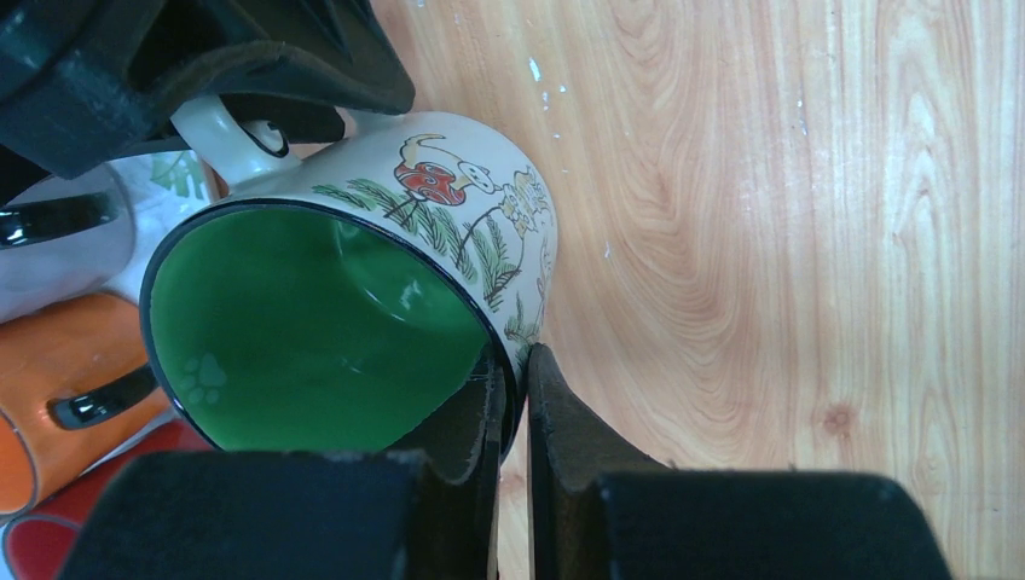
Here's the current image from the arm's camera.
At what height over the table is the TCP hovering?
I'd estimate 9 cm.
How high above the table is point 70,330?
Its height is 5 cm.
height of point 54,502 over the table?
It's 9 cm up.
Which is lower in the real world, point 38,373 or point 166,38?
It's point 38,373.
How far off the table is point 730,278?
It's 0 cm up.
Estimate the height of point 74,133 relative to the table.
It's 16 cm up.
